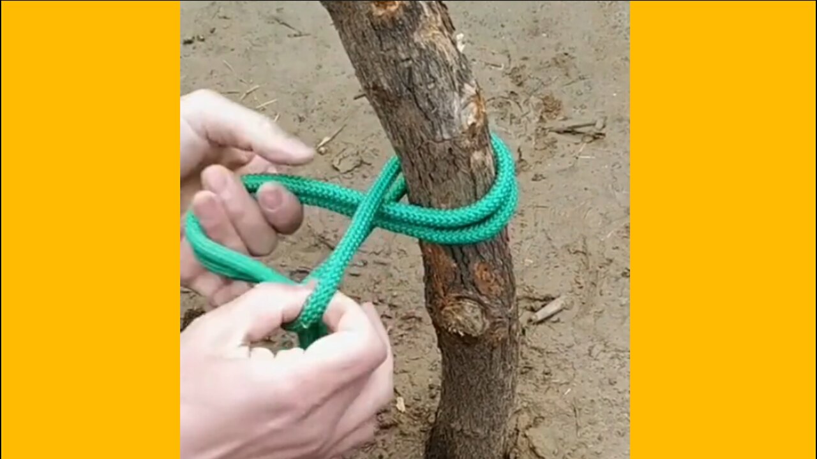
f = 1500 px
Work out how far the green rope located at (362, 227) is from the camera's viewpoint. I need it in centimeters.
94.6 centimeters
Work out how far point (480, 174) is from the camera's viewpoint. I need it in centimeters.
92.3 centimeters
Work out how far point (461, 159) is from the camera's viewpoint. I need it in centimeters.
90.8 centimeters
